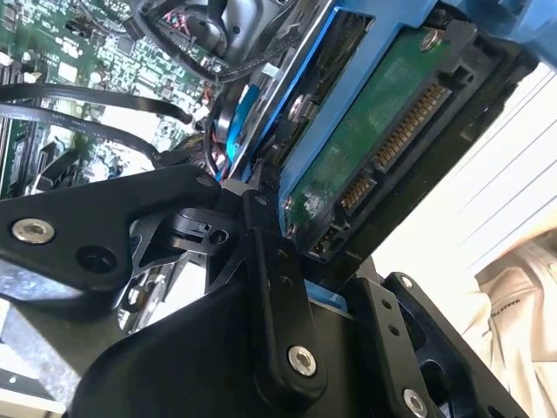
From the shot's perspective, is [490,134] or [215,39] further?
[490,134]

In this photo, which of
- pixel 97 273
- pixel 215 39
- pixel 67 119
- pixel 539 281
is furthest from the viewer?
pixel 539 281

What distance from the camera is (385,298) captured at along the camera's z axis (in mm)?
100

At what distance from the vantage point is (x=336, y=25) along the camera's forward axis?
145 mm

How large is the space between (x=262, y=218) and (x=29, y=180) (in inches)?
12.74

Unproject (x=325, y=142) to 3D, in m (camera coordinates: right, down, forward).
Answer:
(0.016, -0.023, 0.118)

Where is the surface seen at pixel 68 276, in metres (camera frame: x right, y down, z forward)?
(-0.037, 0.012, 0.061)

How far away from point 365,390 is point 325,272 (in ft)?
0.127

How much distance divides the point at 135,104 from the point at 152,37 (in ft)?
0.175

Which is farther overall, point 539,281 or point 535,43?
point 539,281

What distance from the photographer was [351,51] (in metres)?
0.125

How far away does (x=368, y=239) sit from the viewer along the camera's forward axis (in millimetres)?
101

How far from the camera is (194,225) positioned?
10.5 centimetres

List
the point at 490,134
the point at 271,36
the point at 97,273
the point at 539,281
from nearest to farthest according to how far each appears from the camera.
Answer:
the point at 97,273, the point at 271,36, the point at 490,134, the point at 539,281

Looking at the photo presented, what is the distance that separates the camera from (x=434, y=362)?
9.6 cm

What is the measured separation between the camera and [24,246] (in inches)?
2.40

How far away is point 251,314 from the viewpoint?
75 millimetres

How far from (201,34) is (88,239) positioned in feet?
0.835

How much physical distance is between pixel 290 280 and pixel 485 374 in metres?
0.058

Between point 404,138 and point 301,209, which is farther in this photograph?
point 301,209

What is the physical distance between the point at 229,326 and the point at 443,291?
0.467m

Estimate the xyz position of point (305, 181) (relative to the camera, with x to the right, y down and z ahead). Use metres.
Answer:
(0.010, -0.010, 0.123)

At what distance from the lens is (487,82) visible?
0.077 meters
